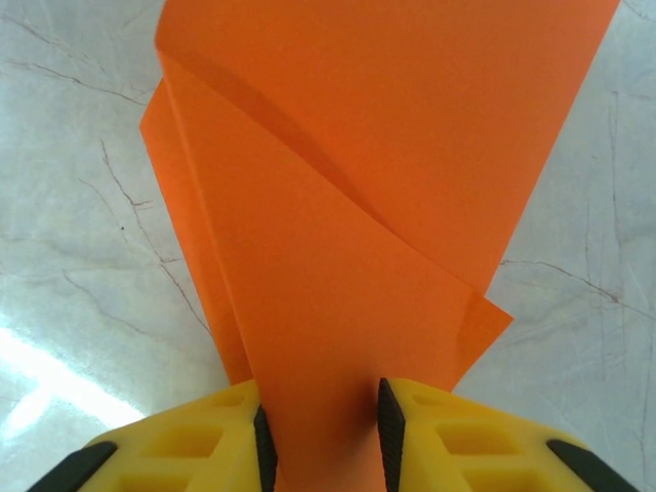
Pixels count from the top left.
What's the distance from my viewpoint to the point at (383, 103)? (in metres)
Depth: 0.10 metres.

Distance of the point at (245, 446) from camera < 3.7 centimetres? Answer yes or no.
No.

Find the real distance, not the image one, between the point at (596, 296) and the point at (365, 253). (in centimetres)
Around 7 centimetres.

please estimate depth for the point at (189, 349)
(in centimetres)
Close to 10 centimetres.

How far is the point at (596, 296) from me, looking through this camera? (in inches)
4 inches or so.

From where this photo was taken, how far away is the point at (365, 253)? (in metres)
Approximately 0.10 metres.

